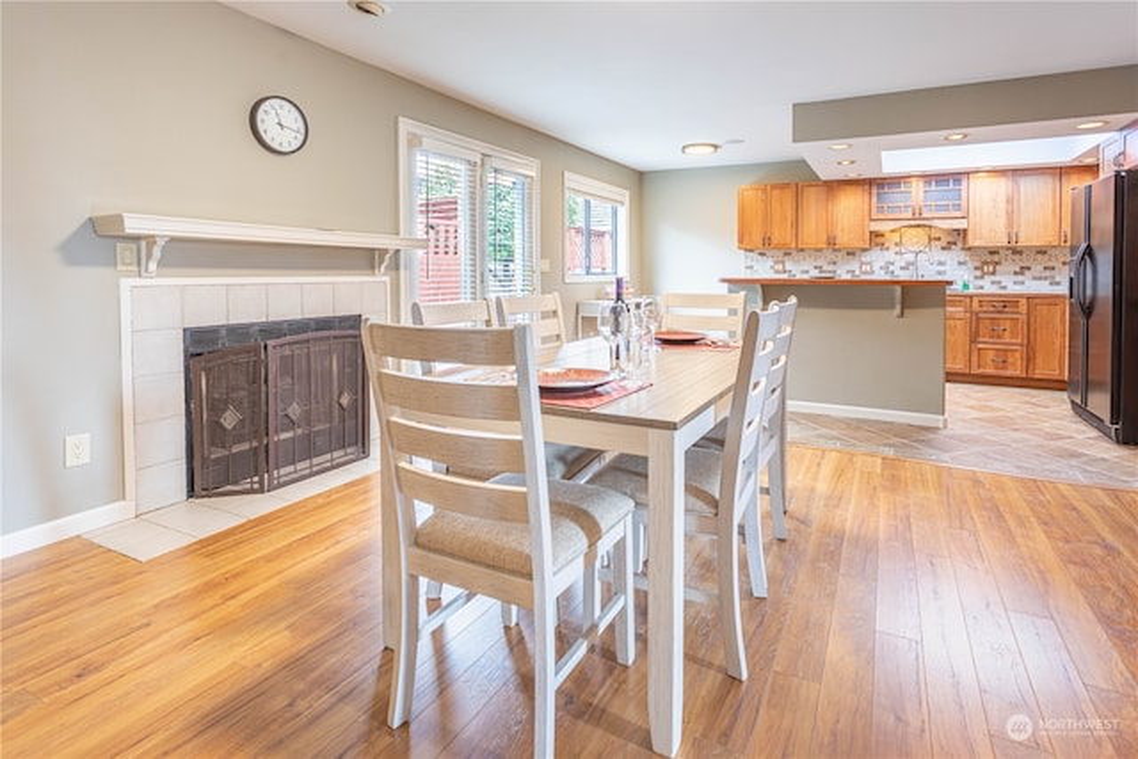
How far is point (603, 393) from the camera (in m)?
1.65
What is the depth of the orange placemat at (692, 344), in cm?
275.8
